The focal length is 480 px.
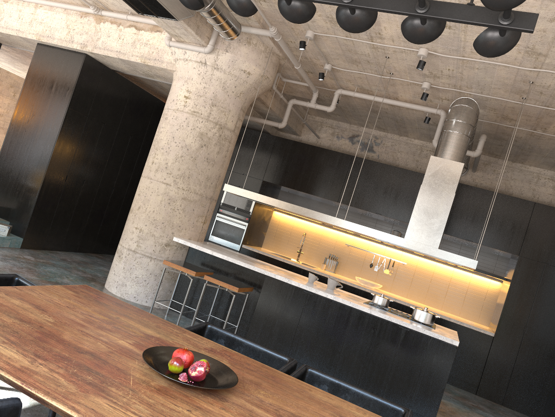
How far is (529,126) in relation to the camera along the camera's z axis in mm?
6464

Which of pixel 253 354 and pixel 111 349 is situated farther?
pixel 253 354

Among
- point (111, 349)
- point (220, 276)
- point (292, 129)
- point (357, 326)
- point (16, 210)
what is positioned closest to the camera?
point (111, 349)

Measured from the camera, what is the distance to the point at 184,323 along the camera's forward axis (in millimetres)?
5856

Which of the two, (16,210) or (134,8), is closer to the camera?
(134,8)

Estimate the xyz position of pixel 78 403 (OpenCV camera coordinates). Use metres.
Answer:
(-0.65, 0.64, 1.57)

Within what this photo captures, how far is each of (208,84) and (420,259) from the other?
4.93m

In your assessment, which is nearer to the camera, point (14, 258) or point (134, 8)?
point (134, 8)

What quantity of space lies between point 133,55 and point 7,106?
37.2 ft

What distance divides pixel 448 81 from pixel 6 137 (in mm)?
6458

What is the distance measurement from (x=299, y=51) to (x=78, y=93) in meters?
3.37

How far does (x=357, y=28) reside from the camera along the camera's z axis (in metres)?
2.23

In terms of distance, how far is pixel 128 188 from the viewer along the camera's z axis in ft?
29.0

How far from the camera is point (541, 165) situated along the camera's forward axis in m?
8.06

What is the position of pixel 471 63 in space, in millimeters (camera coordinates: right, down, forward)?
(2088, -1558, 5165)

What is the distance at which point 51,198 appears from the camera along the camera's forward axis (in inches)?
287

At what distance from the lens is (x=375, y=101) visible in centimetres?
701

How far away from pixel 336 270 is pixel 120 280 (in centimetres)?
431

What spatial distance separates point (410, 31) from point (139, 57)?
5290mm

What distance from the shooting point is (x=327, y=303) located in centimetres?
530

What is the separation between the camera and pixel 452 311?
329 inches

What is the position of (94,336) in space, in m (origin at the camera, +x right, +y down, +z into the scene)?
(-0.85, 0.59, 2.23)

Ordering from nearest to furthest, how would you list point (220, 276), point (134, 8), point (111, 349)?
point (111, 349) < point (134, 8) < point (220, 276)
